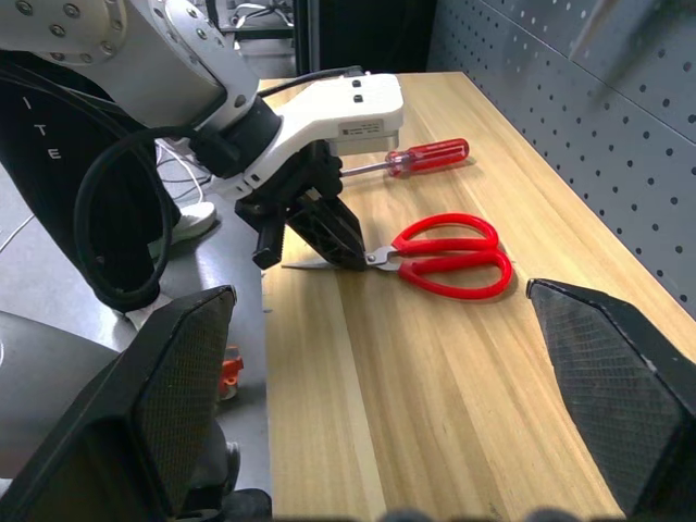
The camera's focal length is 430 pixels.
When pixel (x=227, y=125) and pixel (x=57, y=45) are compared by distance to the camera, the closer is pixel (x=57, y=45).
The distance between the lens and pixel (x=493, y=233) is 327 mm.
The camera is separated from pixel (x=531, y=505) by 203 mm.
